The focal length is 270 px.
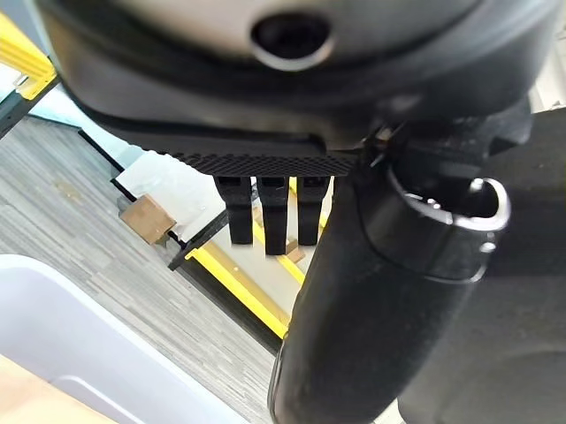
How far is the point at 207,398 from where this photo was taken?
41.6cm

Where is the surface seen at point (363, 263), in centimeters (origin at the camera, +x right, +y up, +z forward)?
(2.6, -1.5, 9.8)

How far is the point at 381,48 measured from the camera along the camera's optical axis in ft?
0.202

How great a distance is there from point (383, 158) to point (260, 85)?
0.047m

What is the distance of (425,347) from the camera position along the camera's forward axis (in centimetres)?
10.4

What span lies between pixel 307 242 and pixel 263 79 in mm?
127

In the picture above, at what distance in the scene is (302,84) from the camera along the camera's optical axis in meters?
0.067

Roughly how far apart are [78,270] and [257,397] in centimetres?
96.8

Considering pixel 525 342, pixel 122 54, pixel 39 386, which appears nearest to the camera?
pixel 122 54

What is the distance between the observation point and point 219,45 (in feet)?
0.201

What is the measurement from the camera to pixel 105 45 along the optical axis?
61 millimetres

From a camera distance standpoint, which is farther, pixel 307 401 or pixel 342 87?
pixel 307 401

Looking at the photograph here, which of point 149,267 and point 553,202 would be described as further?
point 149,267

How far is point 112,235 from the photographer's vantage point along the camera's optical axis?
52.11 inches

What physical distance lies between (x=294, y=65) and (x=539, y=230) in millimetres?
135

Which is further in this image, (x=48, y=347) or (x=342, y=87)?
(x=48, y=347)

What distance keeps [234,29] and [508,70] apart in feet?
0.221

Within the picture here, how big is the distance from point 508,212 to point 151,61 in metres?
0.119

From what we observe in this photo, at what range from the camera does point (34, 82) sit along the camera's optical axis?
21.48 inches

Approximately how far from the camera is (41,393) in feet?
0.942

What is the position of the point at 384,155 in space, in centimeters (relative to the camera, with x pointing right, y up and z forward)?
(3.1, 2.3, 9.0)

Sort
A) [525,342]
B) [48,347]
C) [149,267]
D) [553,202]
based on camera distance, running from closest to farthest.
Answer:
[553,202]
[525,342]
[48,347]
[149,267]

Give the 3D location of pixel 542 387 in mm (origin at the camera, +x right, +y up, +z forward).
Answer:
(145, -95, 150)
